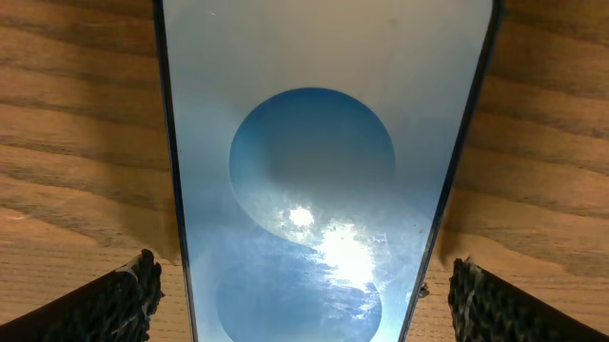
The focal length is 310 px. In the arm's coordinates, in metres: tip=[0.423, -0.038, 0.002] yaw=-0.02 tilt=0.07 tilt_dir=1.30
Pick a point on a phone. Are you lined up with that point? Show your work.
Phone: at (320, 88)
Going straight down, the gripper lands at: (303, 274)
Offset right in the image ≈ 0.004 m
Offset up in the image ≈ 0.057 m
Image right, in the arm's axes = (cos(yaw), sin(yaw)) = (cos(-0.02), sin(-0.02)) = (1.000, -0.020)
Image up, in the arm's axes = (-sin(yaw), cos(yaw)) = (0.020, 1.000)
Move = offset right × image right + offset up × image up = 0.004 × (1.000, -0.020) + 0.057 × (0.020, 1.000) = (0.005, 0.057) m
Target = tip + move = (0.423, -0.038) + (0.005, 0.057) = (0.428, 0.019) m
Length of the move = √(0.005² + 0.057²) = 0.057 m
Lined up (within 0.02 m)? 0.057 ≥ 0.02, so no
